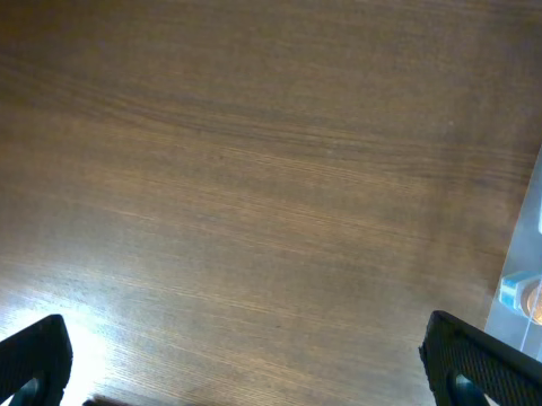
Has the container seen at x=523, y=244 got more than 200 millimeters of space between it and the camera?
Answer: yes
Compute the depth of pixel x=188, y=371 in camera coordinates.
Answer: about 399 millimeters
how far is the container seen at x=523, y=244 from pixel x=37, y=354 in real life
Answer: about 417 millimeters
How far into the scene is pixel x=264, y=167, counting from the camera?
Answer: about 395 millimeters
